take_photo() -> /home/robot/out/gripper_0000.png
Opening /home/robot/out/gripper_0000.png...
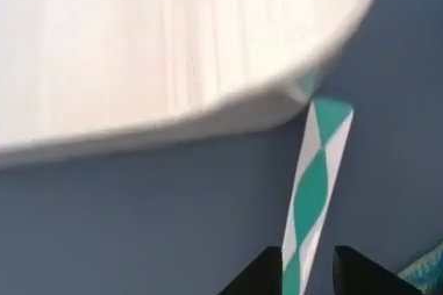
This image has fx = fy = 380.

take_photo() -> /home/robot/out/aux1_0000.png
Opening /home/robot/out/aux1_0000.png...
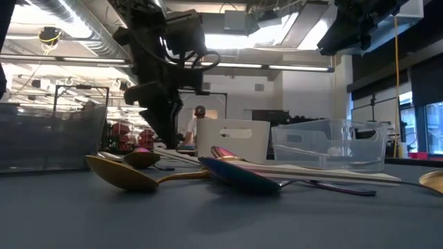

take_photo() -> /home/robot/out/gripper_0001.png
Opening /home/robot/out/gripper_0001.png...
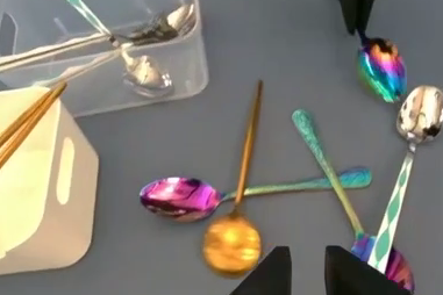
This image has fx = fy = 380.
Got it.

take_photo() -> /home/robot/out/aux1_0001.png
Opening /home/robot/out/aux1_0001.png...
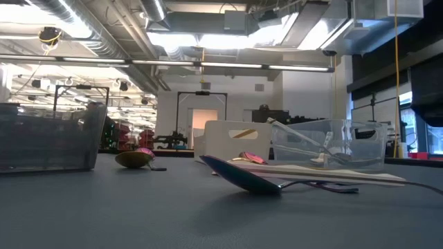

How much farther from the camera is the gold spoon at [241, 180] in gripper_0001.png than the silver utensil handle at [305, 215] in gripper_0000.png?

8.6 inches

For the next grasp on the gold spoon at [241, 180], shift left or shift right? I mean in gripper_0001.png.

Left

